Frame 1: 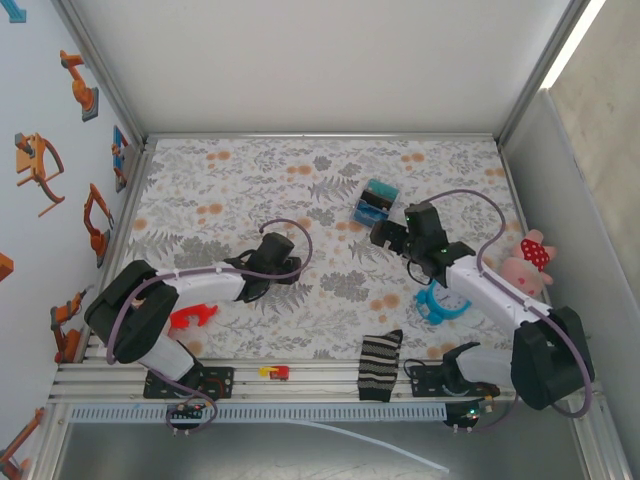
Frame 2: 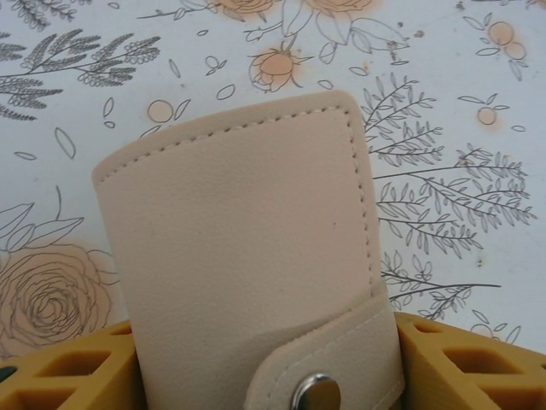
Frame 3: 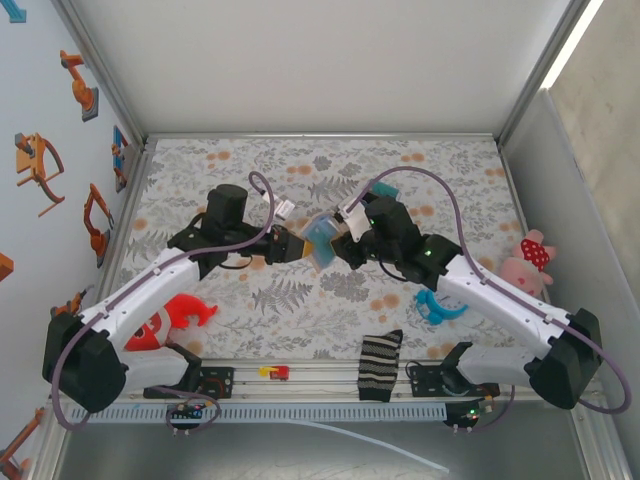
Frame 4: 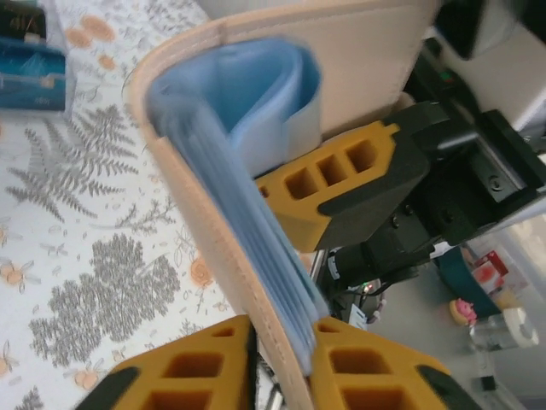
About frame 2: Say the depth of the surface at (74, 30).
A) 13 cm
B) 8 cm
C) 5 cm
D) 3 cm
A) 13 cm

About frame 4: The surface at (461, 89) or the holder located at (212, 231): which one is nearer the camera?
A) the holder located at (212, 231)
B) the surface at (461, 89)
A) the holder located at (212, 231)

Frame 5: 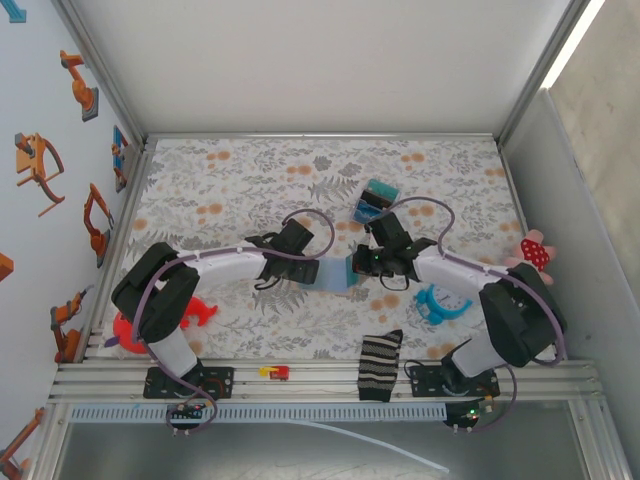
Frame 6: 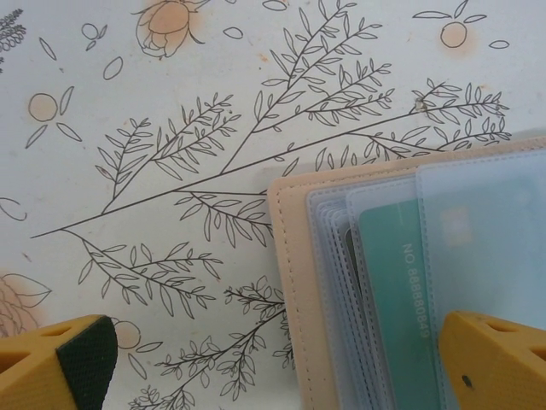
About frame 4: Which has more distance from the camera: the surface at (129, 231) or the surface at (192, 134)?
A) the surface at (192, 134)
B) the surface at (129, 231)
B) the surface at (129, 231)

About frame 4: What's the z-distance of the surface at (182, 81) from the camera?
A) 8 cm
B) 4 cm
A) 8 cm

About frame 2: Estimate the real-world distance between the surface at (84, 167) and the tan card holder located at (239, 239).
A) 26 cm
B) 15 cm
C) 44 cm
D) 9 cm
D) 9 cm

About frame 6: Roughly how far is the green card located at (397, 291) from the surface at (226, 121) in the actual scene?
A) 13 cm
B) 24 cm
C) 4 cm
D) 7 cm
D) 7 cm

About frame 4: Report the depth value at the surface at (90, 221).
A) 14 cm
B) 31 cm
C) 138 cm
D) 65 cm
B) 31 cm

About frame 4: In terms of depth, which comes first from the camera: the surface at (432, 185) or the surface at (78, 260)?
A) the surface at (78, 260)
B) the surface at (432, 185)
B) the surface at (432, 185)

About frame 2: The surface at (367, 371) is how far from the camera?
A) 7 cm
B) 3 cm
A) 7 cm

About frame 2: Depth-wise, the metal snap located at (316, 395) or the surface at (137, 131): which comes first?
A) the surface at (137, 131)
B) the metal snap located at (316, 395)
B) the metal snap located at (316, 395)

